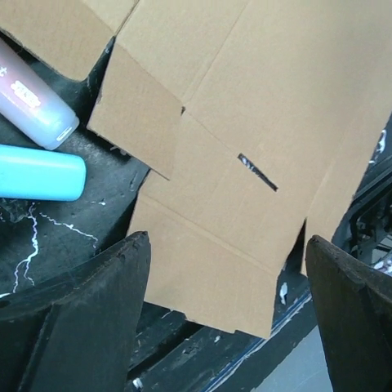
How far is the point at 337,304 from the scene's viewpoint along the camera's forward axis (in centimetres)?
10.1

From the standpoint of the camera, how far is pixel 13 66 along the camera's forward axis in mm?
159

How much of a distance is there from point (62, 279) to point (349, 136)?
0.342 meters

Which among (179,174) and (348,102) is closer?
(179,174)

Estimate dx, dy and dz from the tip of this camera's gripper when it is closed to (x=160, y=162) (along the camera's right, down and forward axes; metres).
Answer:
(-0.035, -0.040, 0.078)

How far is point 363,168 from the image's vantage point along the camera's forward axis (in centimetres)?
39.2

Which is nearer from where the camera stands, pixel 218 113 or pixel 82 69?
pixel 82 69

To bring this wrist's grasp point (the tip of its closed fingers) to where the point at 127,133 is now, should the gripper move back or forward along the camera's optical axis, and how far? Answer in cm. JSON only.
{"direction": "forward", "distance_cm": 5.8}

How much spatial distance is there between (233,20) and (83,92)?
0.379 feet

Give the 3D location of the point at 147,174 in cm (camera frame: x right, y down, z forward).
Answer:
(-3.0, -1.4, 22.7)

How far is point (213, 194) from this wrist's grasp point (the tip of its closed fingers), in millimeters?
117

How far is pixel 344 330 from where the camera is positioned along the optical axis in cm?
9.4

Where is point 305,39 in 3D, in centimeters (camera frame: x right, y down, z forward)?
(9.2, -13.1, 28.7)

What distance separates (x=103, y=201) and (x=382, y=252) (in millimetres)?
421

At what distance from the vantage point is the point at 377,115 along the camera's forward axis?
1.272 feet

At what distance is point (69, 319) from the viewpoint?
0.080 meters

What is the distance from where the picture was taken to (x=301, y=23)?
0.280 meters

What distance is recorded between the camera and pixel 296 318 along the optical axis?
0.378m

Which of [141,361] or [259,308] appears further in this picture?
[259,308]

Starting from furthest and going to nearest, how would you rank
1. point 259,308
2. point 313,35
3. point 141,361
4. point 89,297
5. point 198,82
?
point 259,308
point 313,35
point 141,361
point 198,82
point 89,297

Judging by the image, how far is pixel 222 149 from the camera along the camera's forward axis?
0.851 feet

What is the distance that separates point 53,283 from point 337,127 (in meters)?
0.322

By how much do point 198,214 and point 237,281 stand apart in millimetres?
82

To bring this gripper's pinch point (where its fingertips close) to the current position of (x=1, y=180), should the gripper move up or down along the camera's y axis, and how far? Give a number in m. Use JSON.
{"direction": "up", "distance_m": 0.026}

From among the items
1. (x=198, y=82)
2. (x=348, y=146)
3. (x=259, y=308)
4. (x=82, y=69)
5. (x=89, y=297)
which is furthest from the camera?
(x=348, y=146)

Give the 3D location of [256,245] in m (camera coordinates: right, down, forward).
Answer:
(0.054, 0.044, 0.309)

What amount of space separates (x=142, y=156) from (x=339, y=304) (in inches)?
5.81
